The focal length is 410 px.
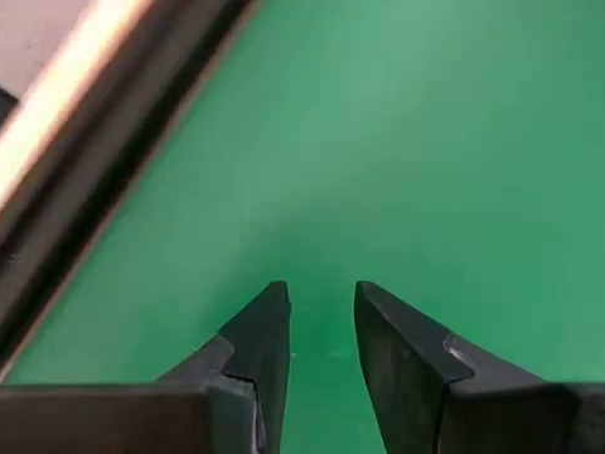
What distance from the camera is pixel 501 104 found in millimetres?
142

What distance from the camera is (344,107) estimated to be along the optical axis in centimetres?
13.7

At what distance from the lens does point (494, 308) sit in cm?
13.4

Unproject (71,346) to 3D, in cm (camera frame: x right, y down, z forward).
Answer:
(-7.2, 3.7, 12.2)

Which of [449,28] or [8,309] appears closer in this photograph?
[8,309]

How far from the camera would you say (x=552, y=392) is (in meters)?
0.039

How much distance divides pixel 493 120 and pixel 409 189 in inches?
1.51

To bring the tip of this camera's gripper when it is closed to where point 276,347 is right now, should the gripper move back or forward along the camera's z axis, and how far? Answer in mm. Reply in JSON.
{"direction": "back", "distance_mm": 31}

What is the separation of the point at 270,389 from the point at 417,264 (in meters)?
0.077

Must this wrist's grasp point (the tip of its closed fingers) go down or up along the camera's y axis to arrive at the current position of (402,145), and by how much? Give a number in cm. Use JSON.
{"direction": "up", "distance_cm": 4.7}

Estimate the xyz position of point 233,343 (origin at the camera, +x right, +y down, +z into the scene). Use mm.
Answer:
(-12, 20, 71)

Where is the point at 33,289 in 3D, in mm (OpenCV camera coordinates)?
(-83, 19, 121)

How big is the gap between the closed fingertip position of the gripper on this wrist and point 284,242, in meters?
0.028

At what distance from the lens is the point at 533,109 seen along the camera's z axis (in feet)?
0.467

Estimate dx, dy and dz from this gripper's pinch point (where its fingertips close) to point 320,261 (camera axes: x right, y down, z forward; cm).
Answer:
(0.1, -0.9, 2.2)

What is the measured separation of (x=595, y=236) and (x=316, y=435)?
0.112 metres

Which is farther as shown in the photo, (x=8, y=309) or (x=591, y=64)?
(x=591, y=64)

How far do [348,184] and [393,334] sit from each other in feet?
0.219

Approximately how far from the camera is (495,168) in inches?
5.49

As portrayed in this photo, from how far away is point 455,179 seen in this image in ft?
0.452

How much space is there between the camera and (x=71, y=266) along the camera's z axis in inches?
4.91

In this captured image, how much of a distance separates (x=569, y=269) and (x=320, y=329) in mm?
84

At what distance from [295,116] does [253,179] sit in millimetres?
25

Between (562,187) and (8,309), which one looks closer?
(8,309)

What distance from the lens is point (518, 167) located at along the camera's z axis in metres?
0.140
